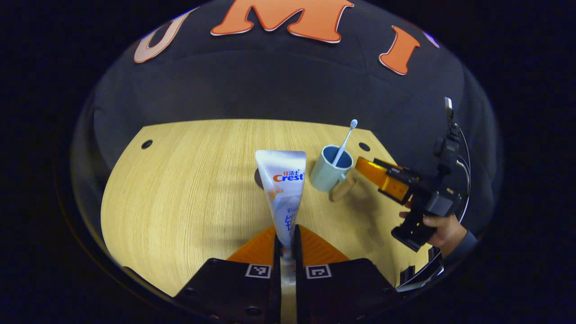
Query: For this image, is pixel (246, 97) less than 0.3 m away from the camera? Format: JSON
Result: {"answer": false}
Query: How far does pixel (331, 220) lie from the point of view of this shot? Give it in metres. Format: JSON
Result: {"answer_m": 0.287}
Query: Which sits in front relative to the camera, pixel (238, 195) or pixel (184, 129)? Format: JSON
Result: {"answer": "pixel (238, 195)"}
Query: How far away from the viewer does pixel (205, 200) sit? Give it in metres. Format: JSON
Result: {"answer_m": 0.273}
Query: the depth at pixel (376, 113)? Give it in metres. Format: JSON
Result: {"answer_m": 0.476}
